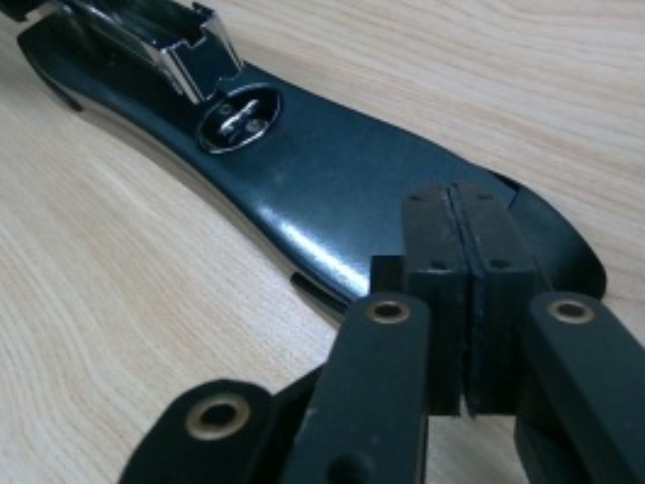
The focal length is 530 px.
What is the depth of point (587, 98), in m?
0.156
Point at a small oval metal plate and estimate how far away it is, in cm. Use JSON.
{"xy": [242, 115], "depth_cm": 15.6}
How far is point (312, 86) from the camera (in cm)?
18.5
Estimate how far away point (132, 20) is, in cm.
14.9
